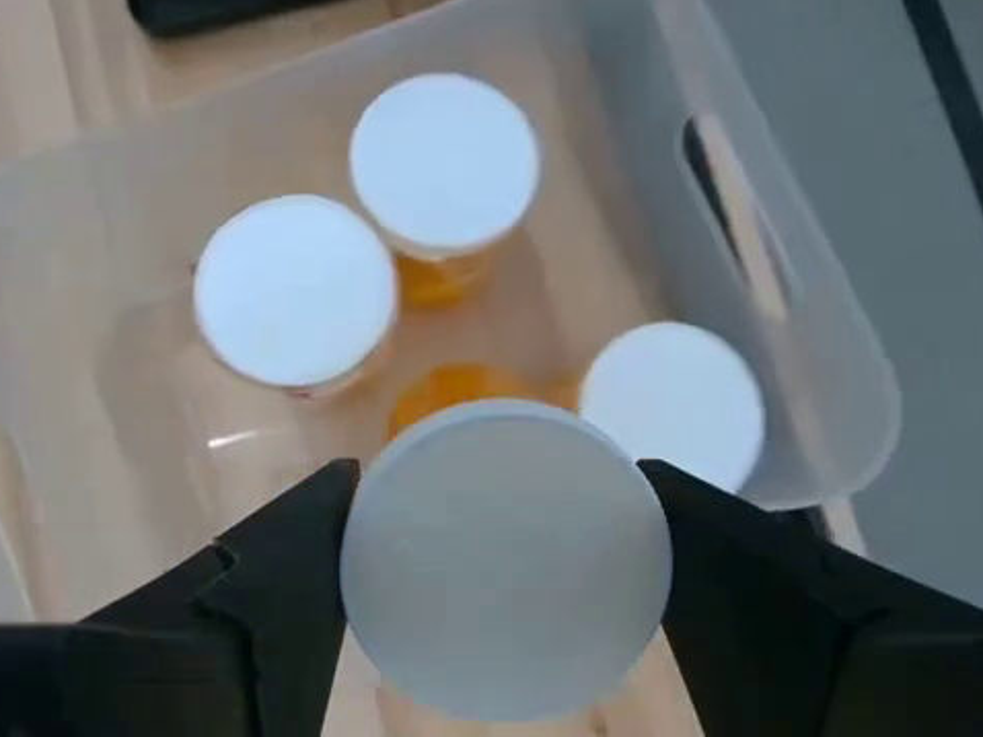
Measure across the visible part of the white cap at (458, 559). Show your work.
Actual size: about 4.3 cm
Endpoints: (340, 559), (671, 559)
Size in pixels = 671 - 340 = 331 px
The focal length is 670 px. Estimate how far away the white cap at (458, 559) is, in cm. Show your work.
Distance = focal length * actual size / size in pixels = 670 * 4.3 / 331 = 8.7 cm
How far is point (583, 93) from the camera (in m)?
0.236
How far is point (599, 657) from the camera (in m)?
0.088
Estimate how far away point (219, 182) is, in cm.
22.5
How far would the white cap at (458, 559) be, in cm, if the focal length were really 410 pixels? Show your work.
Distance = focal length * actual size / size in pixels = 410 * 4.3 / 331 = 5.3 cm
